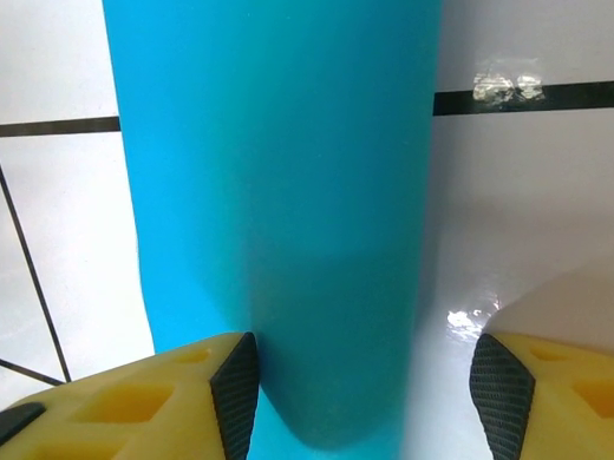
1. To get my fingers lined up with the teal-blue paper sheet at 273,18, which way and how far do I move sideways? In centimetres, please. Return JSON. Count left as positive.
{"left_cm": 1.7}
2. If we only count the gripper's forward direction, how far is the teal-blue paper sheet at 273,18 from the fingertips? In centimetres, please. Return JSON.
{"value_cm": 1.5}
